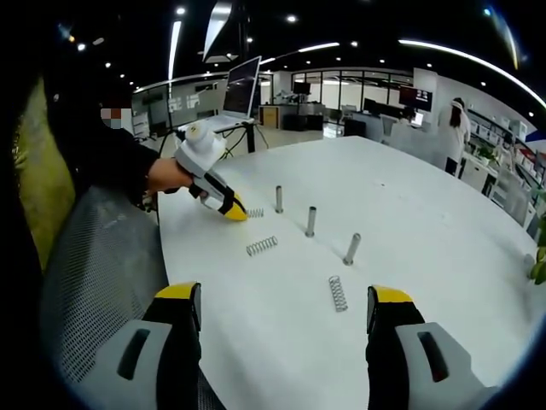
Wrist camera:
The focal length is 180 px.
lens-to-point at (156, 178) distance: 24.8 cm.
lens-to-point at (252, 65) distance: 49.1 cm.
lens-to-point at (225, 163) distance: 63.6 cm.
lens-to-point at (252, 209) distance: 39.2 cm.
